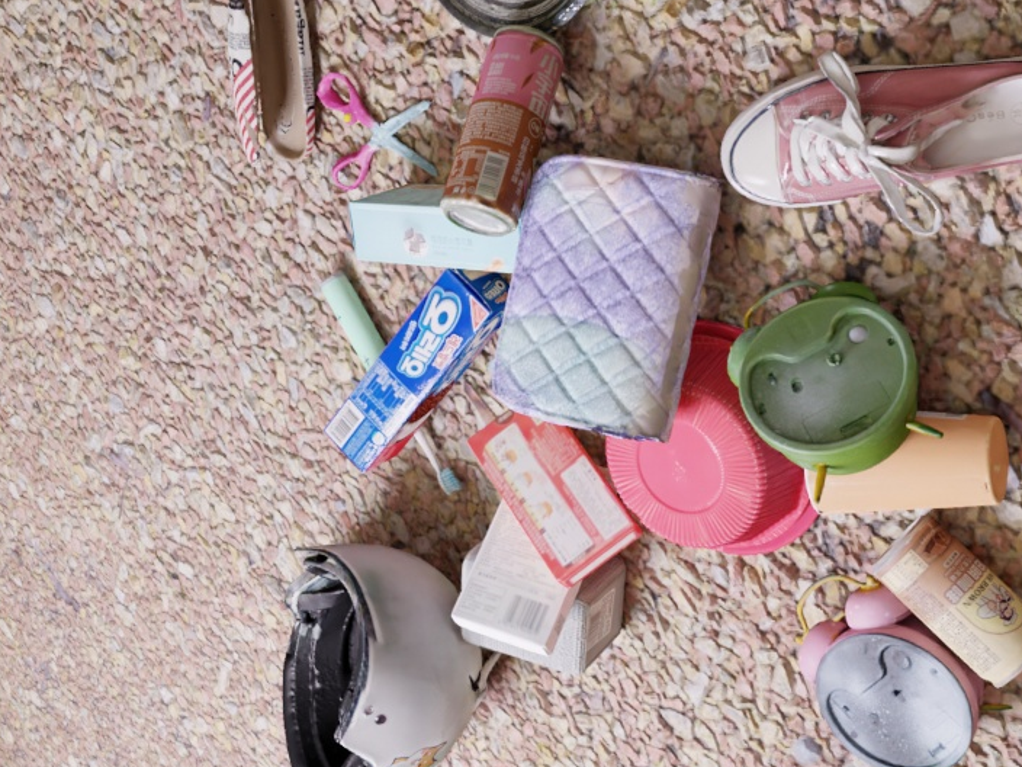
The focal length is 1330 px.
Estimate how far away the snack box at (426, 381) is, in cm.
111.8
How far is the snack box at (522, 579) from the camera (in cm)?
107.2
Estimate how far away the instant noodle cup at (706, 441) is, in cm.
100.5
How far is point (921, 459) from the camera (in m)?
0.869
